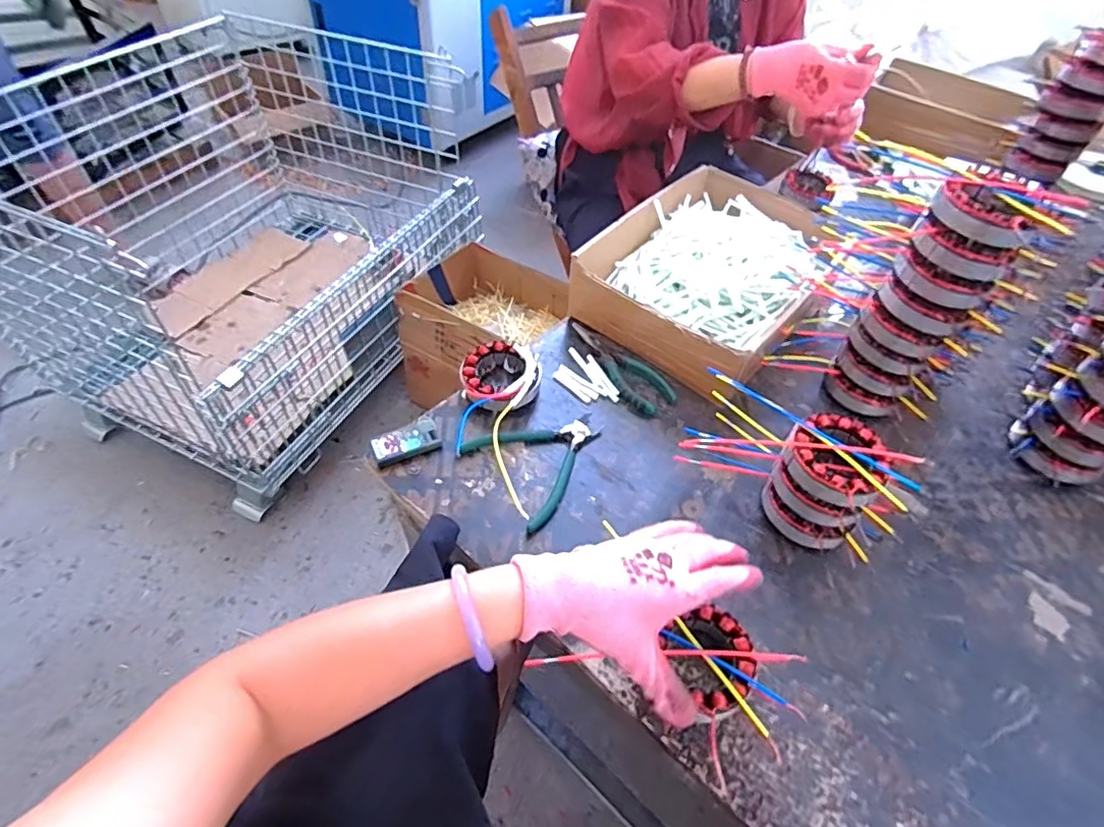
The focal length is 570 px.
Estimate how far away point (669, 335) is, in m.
0.71
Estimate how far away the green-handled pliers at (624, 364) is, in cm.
68.5
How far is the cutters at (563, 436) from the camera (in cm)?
59.1
